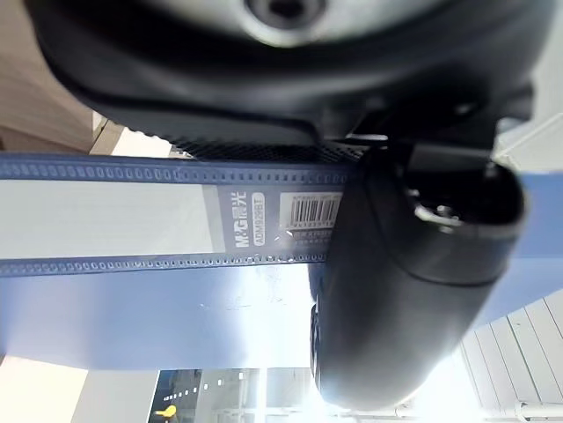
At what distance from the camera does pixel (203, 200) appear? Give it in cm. approximately 7.3 centimeters
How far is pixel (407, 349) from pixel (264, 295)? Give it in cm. approximately 6.5 centimeters
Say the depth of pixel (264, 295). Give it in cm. approximately 11.6 centimeters
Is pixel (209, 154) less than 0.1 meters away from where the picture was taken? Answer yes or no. yes
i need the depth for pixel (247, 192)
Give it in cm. approximately 7.2 centimeters
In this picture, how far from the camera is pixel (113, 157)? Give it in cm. approximately 6.6 centimeters
